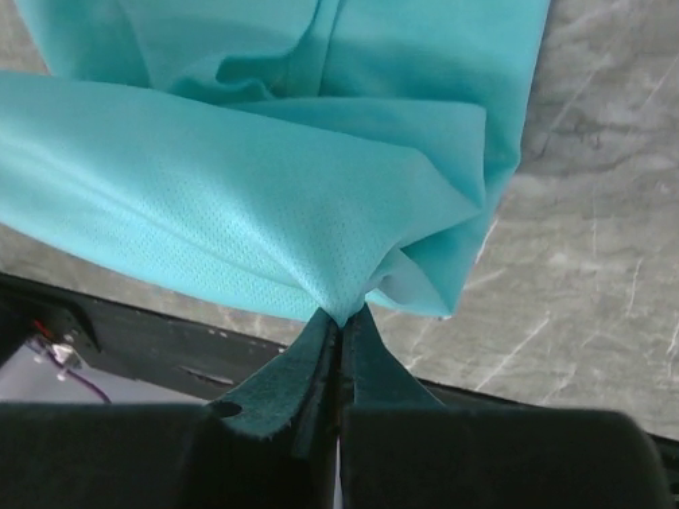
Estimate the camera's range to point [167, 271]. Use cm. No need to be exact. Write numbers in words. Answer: Seventeen centimetres.
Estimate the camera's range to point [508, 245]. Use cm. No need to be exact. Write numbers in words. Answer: Twenty-five centimetres.
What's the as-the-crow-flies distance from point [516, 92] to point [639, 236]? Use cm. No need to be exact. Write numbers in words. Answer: Nine centimetres.
